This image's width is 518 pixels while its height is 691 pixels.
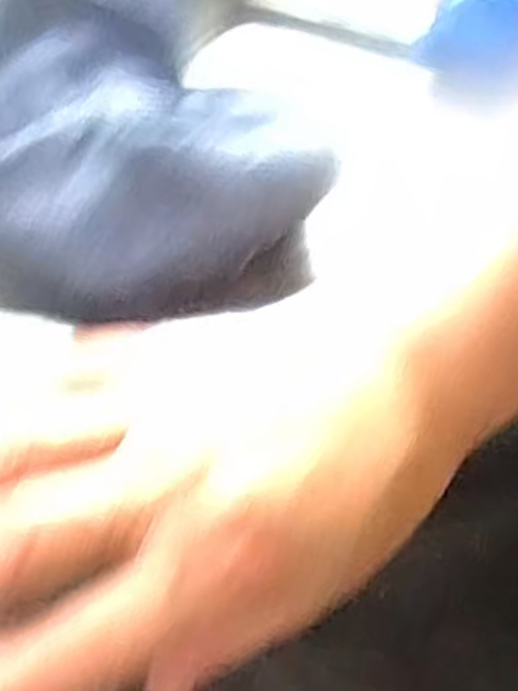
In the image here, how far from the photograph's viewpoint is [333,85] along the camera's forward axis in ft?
1.57

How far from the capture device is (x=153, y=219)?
0.34 m

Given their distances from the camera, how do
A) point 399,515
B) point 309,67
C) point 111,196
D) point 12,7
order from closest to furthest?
point 399,515 < point 111,196 < point 12,7 < point 309,67

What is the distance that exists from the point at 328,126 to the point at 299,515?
28.6cm

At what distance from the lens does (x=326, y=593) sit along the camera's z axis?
267mm

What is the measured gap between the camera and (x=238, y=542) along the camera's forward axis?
24.5 cm

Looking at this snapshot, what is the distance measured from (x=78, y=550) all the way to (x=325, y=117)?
1.006ft

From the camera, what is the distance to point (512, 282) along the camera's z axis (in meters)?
0.27

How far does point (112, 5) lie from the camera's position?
1.288ft

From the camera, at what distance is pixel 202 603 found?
24.4cm

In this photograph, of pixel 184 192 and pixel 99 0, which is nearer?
pixel 184 192

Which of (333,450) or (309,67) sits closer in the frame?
(333,450)

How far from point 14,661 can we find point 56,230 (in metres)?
0.14

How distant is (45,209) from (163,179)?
0.04 metres

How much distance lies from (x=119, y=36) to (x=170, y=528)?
0.729ft

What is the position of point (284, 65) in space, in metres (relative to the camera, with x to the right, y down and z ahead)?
(0.012, -0.137, 0.485)

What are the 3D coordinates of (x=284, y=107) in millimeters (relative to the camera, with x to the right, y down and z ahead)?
(13, -120, 498)

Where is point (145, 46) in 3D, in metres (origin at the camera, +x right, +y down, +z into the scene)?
(-0.046, -0.120, 0.398)

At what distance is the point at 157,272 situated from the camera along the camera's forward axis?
342 mm

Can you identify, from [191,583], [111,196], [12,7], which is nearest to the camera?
[191,583]

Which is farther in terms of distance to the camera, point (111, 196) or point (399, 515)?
point (111, 196)

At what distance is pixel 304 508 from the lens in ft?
0.83

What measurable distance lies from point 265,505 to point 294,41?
29.2cm
